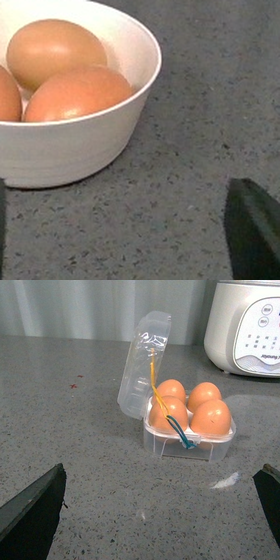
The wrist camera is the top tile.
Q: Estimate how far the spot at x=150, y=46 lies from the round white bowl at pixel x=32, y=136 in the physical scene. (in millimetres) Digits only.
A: 85
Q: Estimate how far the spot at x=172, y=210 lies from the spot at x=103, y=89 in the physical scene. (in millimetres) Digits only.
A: 59
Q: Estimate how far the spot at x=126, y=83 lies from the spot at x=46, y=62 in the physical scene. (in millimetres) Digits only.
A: 44
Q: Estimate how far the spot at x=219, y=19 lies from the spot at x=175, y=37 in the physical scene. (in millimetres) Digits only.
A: 47
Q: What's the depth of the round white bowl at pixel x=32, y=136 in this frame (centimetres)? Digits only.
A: 22
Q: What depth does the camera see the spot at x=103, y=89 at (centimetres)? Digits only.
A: 24
